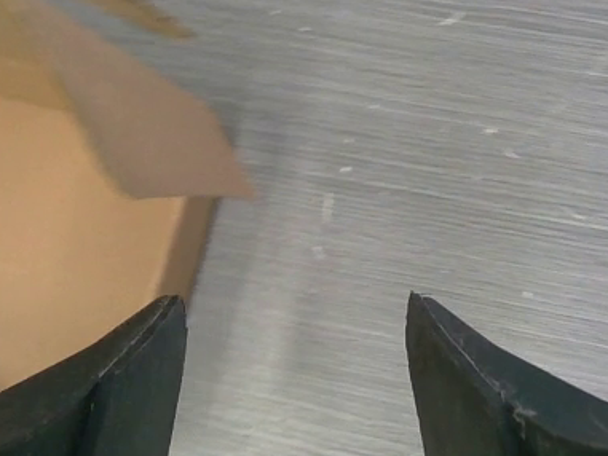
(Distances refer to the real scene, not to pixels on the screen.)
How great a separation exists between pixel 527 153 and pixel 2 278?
0.318m

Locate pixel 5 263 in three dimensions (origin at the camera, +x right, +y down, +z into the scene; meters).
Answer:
(-0.179, 0.021, 0.372)

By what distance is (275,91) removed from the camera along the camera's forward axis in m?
0.377

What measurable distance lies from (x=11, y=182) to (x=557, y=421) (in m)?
0.372

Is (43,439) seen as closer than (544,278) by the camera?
Yes

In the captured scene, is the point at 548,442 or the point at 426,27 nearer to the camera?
the point at 548,442

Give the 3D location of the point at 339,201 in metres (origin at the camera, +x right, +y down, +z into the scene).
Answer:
(0.020, -0.015, 0.365)

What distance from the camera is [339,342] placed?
35.5 cm

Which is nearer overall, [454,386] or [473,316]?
[454,386]

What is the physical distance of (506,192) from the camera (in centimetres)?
36.0

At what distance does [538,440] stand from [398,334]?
29.0 cm

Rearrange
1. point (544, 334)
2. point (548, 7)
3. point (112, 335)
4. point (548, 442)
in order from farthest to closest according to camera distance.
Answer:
point (548, 7)
point (544, 334)
point (112, 335)
point (548, 442)

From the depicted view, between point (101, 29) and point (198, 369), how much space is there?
0.712 ft

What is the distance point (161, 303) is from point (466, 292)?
251mm

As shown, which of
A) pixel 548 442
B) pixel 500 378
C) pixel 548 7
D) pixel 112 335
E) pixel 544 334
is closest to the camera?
pixel 548 442

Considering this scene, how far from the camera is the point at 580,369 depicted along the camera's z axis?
0.345 m

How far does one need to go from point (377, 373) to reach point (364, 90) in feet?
0.543

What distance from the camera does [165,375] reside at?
0.423ft

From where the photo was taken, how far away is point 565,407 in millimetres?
80

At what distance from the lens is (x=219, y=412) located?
35.4cm

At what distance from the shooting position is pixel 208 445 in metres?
0.351

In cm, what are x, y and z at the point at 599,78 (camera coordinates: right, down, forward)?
(17.2, -8.7, 36.5)

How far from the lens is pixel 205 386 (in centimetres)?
35.6
